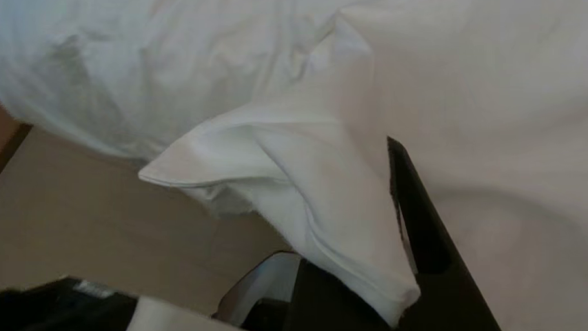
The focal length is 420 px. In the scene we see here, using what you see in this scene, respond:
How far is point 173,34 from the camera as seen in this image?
59.7 centimetres

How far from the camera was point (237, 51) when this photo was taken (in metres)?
0.551

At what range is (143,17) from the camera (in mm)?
639

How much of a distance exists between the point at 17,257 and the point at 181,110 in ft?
4.357

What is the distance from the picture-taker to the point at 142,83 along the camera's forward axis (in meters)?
0.651

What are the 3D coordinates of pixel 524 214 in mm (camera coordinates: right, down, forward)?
(155, 33, 268)

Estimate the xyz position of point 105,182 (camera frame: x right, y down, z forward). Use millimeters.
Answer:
(-657, 59, 1540)

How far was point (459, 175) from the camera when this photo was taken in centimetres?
28.5

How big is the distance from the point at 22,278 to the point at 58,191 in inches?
12.66

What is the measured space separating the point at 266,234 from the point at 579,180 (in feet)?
2.968

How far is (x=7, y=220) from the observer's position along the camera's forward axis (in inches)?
67.82

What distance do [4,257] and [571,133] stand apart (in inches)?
73.29

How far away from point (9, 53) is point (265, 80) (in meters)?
0.719

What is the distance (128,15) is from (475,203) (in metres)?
0.598

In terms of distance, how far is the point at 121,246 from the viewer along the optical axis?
136.1cm

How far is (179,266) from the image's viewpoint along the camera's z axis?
1217 millimetres

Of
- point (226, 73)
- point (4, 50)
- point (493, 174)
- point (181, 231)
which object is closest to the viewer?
point (493, 174)

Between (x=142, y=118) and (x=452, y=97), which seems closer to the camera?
(x=452, y=97)

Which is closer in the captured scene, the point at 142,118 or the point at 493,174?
the point at 493,174

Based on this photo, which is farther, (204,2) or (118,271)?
(118,271)

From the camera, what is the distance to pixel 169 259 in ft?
4.091

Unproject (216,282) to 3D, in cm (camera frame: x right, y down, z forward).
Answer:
(-20.3, 31.1, 113.5)

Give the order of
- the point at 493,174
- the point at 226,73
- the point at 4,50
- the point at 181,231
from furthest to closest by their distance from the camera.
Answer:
the point at 181,231
the point at 4,50
the point at 226,73
the point at 493,174
